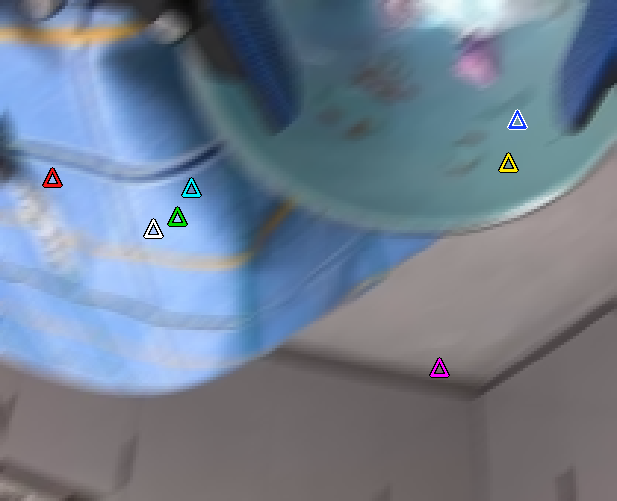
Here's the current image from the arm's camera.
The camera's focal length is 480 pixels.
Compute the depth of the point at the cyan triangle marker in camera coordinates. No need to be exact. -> 26 centimeters or so.
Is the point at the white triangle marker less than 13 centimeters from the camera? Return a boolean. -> False
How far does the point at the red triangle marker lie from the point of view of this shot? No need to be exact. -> I'd say 26 centimeters.
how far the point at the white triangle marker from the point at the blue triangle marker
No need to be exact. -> Approximately 24 centimeters.
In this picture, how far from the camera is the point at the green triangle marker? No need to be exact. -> Looks like 27 centimeters.
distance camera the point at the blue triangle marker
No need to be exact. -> I'd estimate 28 centimeters.
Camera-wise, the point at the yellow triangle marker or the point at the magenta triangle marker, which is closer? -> The point at the yellow triangle marker is closer to the camera.
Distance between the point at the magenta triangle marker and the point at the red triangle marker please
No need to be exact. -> The distance is about 171 centimeters.
